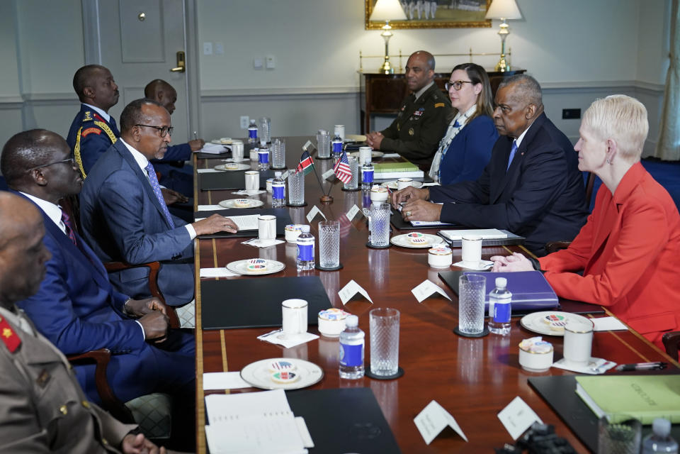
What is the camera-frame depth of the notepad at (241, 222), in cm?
331.6
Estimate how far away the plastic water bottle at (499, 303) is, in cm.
206.6
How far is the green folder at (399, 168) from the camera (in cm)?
454.3
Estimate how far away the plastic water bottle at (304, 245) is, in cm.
263.7
